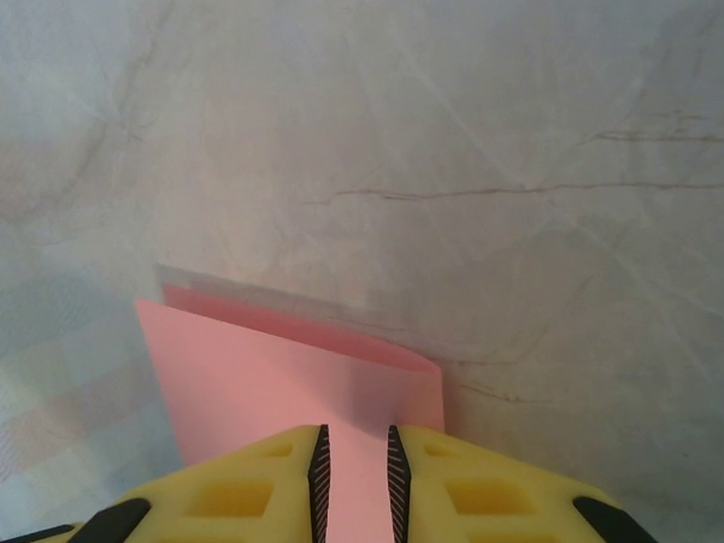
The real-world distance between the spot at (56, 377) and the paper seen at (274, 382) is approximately 0.162 metres.
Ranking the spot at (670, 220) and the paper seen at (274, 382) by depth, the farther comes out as the paper seen at (274, 382).
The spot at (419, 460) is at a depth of 0.074 metres.
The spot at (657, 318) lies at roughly 0.067 metres from the camera.
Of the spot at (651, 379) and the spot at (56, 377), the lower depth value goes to the spot at (651, 379).
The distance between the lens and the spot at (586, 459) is 0.079 metres.
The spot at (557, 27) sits 0.063 metres from the camera.
